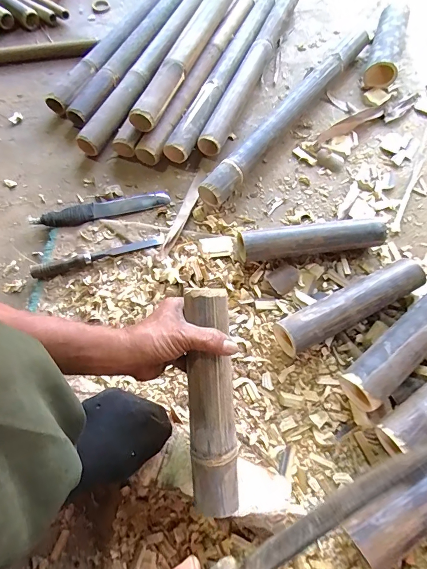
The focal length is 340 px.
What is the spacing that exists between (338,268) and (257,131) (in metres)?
0.32

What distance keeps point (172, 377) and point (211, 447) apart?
0.533 feet

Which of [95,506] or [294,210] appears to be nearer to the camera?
[95,506]

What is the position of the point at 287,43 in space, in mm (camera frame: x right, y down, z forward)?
(203, -663, 885)

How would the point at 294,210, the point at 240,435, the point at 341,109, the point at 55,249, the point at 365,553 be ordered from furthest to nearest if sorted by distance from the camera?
the point at 341,109 > the point at 294,210 > the point at 55,249 > the point at 240,435 > the point at 365,553

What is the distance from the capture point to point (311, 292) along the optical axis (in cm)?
63.4

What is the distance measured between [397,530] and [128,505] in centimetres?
33.6

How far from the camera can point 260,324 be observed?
0.61 meters

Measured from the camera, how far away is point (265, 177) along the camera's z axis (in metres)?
0.73

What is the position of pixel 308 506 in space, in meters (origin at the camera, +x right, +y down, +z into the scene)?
(0.125, 0.296, 0.527)

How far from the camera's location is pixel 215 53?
2.589 feet

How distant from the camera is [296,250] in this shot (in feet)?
2.02

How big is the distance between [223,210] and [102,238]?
9.73 inches

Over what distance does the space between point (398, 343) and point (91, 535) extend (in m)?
0.51

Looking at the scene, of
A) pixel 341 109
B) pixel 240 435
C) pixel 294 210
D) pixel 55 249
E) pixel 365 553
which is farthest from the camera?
pixel 341 109

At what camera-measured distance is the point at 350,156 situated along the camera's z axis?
75.2 cm

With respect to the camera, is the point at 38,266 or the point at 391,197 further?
the point at 391,197

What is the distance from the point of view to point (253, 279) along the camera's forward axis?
24.86 inches

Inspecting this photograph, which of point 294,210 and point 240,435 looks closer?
point 240,435

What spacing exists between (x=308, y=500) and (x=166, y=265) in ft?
1.33

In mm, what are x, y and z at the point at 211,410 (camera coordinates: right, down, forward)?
(-5, 143, 424)

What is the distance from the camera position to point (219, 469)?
42.7cm

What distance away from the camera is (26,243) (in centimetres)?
63.7
